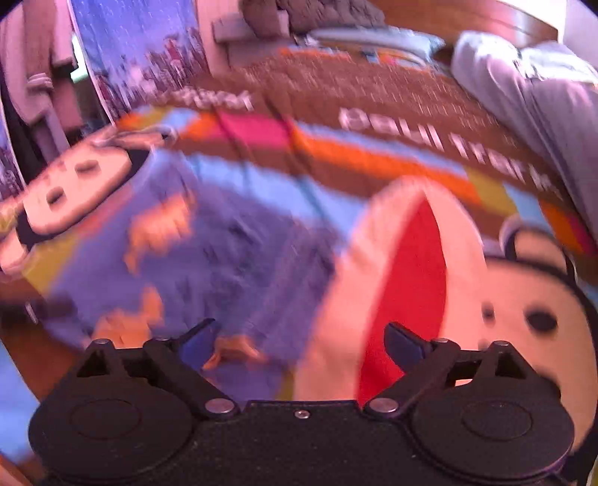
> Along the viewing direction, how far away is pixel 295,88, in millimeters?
543
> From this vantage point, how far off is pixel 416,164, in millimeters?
333
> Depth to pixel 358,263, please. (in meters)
0.226
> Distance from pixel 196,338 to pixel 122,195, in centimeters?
26.1
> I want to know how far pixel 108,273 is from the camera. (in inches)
7.6
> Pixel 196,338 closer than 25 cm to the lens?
yes
